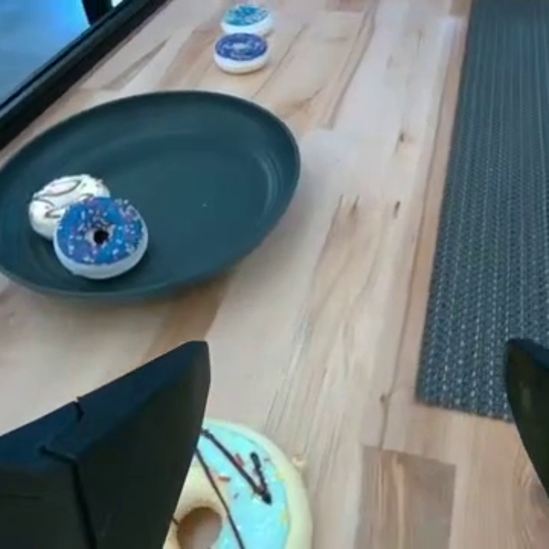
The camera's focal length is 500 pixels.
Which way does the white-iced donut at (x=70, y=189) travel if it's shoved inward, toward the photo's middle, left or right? right
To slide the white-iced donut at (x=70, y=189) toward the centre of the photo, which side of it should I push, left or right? left
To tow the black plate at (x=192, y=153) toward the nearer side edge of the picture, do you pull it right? no
